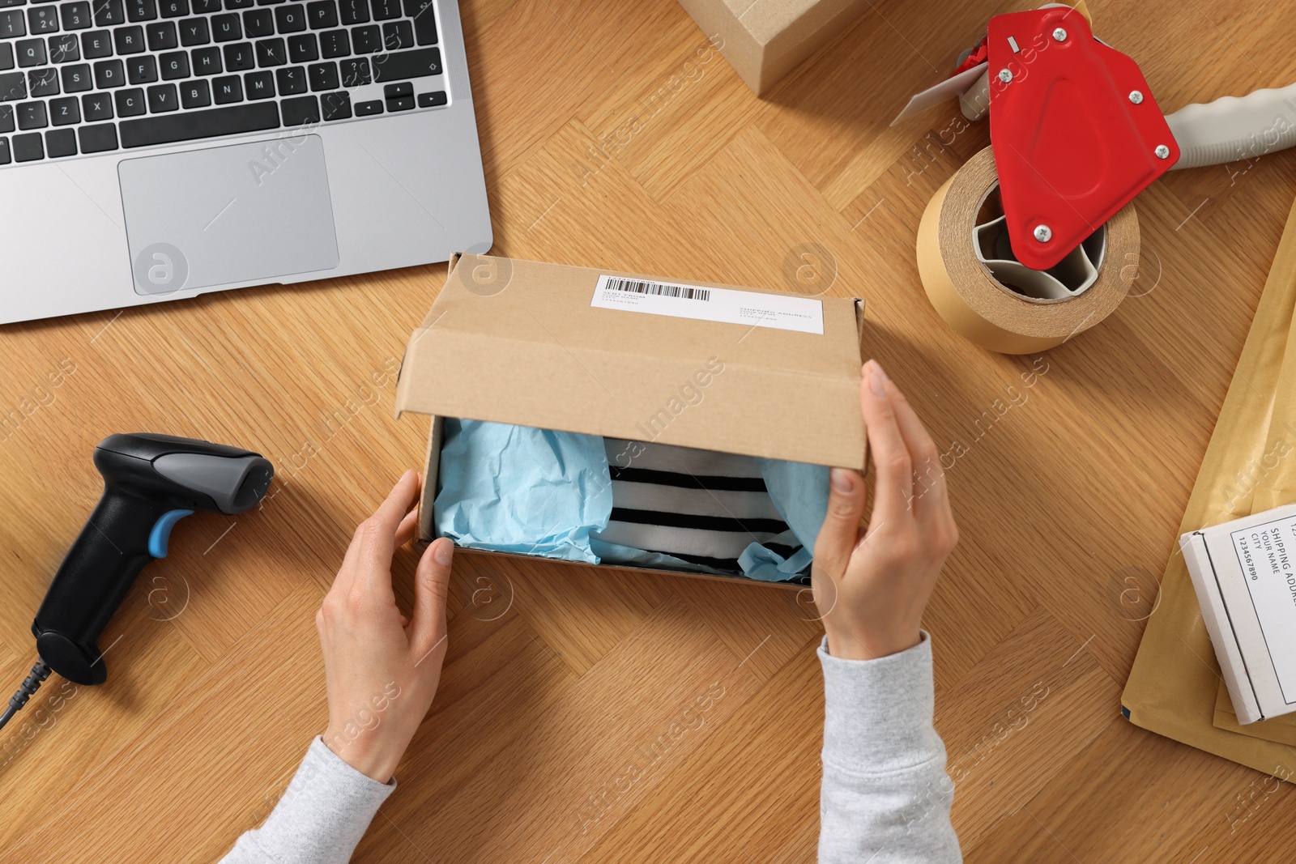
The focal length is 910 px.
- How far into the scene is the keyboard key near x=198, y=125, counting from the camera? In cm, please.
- Around 54.0 cm.
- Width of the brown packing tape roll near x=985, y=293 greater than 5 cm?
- Yes.
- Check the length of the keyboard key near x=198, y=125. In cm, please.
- Around 9.3 cm.
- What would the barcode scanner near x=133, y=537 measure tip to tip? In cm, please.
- Around 20.5 cm.
